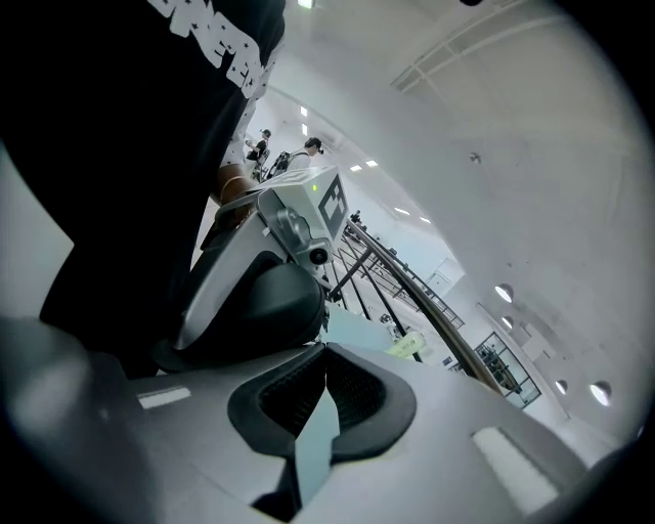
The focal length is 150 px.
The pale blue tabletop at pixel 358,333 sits 60.3 cm from the camera.
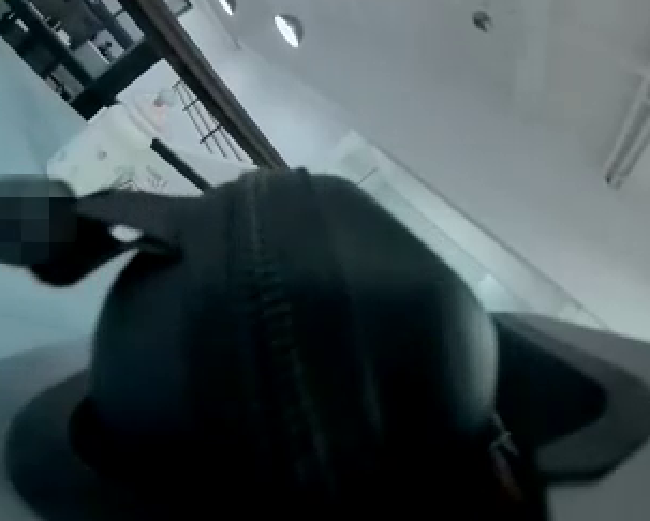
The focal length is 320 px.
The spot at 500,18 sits 235.4 cm from the camera.
